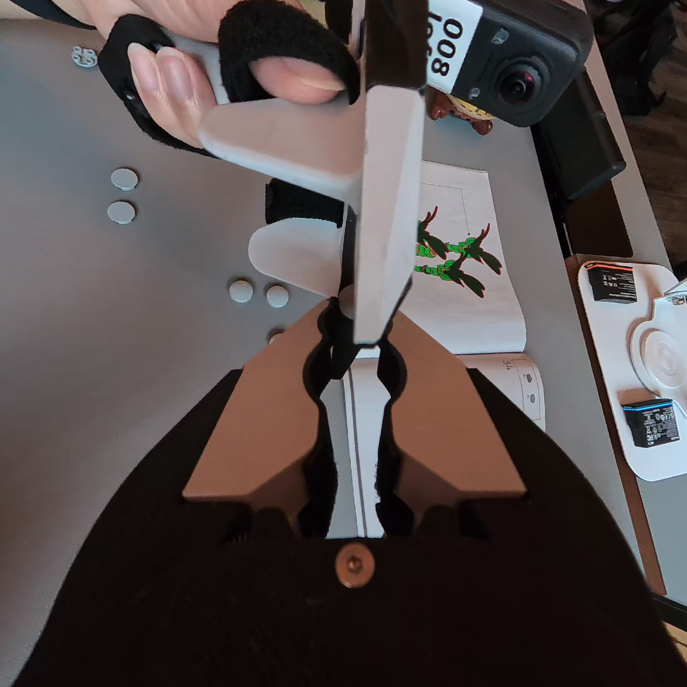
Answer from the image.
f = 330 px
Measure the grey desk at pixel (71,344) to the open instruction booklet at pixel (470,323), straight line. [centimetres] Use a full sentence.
Measured in 3D, the distance from the grey desk at pixel (71,344) to the open instruction booklet at pixel (470,323) is 28.7 cm.
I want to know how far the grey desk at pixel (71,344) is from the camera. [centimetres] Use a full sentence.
The grey desk at pixel (71,344) is at a depth of 21.3 cm.
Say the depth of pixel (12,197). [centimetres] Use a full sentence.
The camera is separated from pixel (12,197) by 22.2 cm.
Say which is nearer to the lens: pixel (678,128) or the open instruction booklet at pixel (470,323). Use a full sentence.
Comparing how far pixel (678,128) and the open instruction booklet at pixel (470,323) are from the camera, the nearer is the open instruction booklet at pixel (470,323).
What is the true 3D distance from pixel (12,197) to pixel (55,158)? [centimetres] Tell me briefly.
Straight-line distance, pixel (12,197) to pixel (55,158): 3.8 cm.
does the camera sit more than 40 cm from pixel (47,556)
No
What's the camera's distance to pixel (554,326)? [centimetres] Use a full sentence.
From the viewpoint of this photo, pixel (554,326) is 31.9 cm away.
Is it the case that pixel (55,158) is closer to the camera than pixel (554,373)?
Yes
